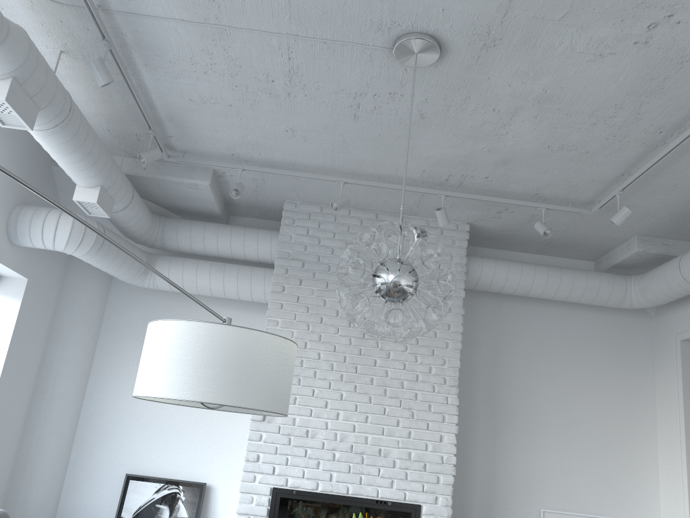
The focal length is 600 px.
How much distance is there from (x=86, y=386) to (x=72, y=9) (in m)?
3.38

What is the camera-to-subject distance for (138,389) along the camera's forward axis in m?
1.57

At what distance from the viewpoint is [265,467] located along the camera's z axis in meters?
4.64

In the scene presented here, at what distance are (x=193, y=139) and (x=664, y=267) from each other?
391 cm

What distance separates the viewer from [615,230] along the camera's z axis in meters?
5.12

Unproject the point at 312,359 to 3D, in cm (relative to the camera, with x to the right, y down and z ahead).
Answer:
(-26, 82, 492)

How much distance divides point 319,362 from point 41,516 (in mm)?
2574

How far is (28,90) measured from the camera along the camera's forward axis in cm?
304

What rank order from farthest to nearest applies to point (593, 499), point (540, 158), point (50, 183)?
point (593, 499)
point (50, 183)
point (540, 158)

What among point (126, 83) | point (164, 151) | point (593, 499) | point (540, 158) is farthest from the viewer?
point (593, 499)

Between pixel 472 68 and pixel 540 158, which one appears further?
pixel 540 158

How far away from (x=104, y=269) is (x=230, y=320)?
3.45 m

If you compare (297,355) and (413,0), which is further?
(297,355)

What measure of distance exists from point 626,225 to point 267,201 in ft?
10.2

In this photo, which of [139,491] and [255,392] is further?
[139,491]

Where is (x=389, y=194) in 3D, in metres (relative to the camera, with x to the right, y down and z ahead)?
(0.37, -0.53, 4.95)

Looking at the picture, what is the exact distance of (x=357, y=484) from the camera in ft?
15.3

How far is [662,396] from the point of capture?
18.0 feet

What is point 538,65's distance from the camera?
10.3 feet

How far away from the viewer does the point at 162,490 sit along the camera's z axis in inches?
199

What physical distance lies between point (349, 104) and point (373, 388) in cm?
232

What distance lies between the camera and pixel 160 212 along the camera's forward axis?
5.51 meters

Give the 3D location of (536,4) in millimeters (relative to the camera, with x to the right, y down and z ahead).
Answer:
(876, -1167, 2741)
